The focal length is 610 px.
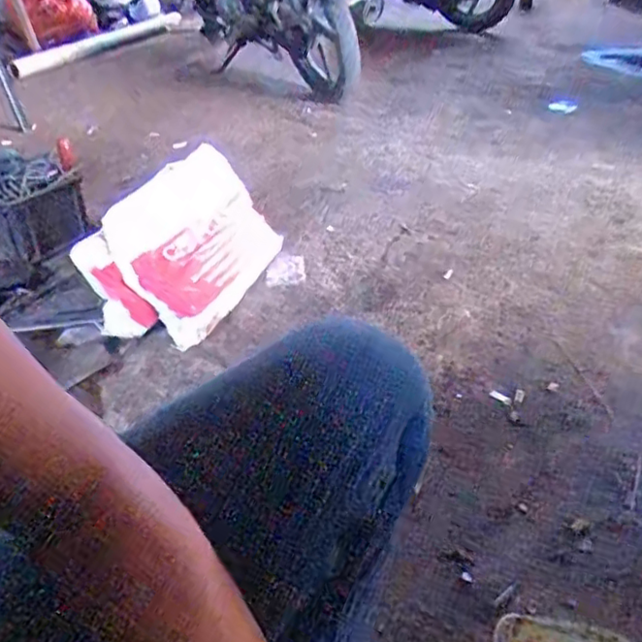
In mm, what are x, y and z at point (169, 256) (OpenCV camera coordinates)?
(-306, -130, 1229)

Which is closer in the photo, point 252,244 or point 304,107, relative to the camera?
point 252,244

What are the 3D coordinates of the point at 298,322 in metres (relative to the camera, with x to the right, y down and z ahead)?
(-0.049, 0.003, 1.312)

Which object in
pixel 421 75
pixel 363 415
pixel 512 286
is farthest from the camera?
pixel 421 75

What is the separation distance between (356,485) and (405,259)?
1.946ft

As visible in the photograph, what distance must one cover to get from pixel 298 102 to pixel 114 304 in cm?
155.4

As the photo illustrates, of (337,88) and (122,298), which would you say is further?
(337,88)

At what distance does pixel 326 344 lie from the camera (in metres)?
1.28

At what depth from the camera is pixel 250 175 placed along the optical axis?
2090 mm

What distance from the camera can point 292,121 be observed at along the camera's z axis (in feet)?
7.91

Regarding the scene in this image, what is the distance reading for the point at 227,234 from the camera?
1.44 m

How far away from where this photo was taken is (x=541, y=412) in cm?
104.2

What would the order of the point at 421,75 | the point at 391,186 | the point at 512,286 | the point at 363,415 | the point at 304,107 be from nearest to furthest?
the point at 363,415, the point at 512,286, the point at 391,186, the point at 304,107, the point at 421,75

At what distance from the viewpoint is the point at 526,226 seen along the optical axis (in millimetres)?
1611

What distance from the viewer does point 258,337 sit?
1.28 m

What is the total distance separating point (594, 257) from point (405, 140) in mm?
908

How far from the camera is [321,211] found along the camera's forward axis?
5.905ft

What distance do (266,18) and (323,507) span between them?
7.305 ft

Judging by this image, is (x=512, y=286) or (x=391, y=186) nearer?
(x=512, y=286)

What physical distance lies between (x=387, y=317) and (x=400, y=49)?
183.7 centimetres

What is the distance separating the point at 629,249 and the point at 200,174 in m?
1.07

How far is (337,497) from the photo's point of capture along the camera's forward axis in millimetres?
1145

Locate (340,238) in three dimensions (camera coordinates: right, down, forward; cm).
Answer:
(5.2, -21.6, 158.8)
